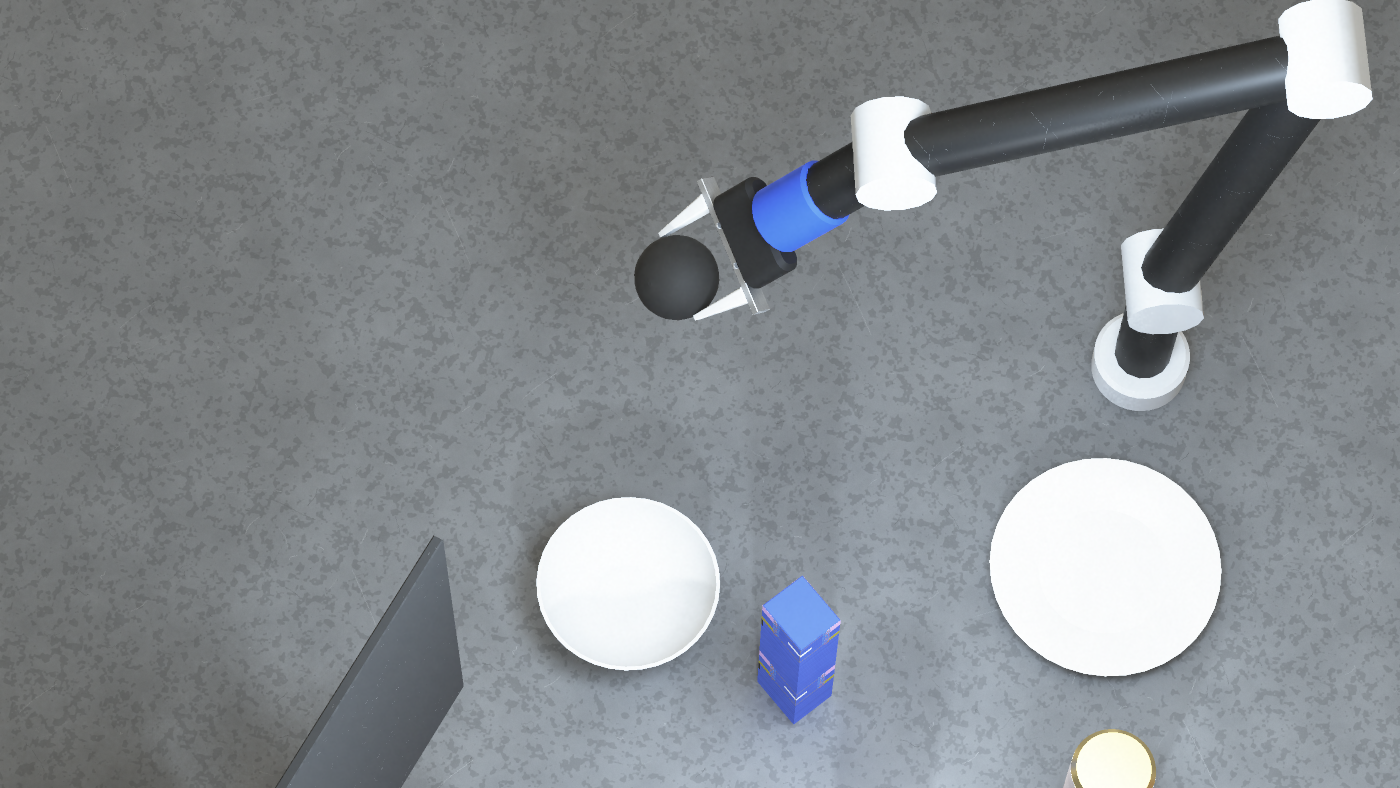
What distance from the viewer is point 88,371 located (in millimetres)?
3475

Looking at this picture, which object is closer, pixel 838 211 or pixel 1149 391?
pixel 838 211

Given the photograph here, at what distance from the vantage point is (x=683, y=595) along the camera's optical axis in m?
3.40

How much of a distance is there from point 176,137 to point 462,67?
0.824 ft

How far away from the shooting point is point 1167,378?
3.44 meters

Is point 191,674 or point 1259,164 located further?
point 191,674

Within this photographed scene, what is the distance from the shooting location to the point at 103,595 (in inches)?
133.89

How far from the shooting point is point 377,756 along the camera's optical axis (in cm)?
307.6

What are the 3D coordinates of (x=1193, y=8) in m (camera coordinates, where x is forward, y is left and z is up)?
(3.612, -0.427, 0.333)

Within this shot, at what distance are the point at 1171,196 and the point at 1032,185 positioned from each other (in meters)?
0.12

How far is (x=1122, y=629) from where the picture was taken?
133.58 inches

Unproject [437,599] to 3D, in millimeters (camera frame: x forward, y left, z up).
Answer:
(3007, 189, -148)

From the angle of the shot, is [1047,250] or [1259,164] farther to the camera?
[1047,250]

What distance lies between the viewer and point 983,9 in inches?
142.12

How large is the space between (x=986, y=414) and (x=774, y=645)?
1.092 ft

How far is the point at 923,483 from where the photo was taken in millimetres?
3444

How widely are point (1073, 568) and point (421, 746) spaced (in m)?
0.57
